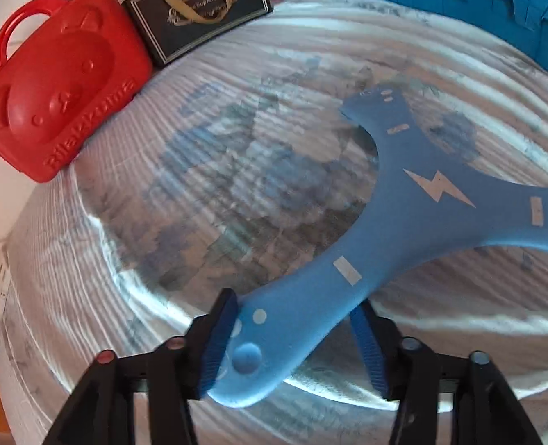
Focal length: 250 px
Q1. For this photo, is the surface at (298, 56) or the surface at (443, 410) closer to the camera? Return JSON.
A1. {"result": "surface at (443, 410)"}

Q2. What's the range from the camera to the surface at (199, 29), in centimeters? Return JSON.
A2. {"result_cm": 35.9}

Q3. I need to know: is the surface at (340, 402) over 20 cm from the camera? Return JSON.
A3. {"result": false}

Q4. Where along the depth axis is the surface at (267, 372), counting from the camera, in centimeters? Return JSON.
A4. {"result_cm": 9.2}

Q5. The surface at (216, 394) is how far from the surface at (199, 29), in centimeters? Return JSON.
A5. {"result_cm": 53.1}

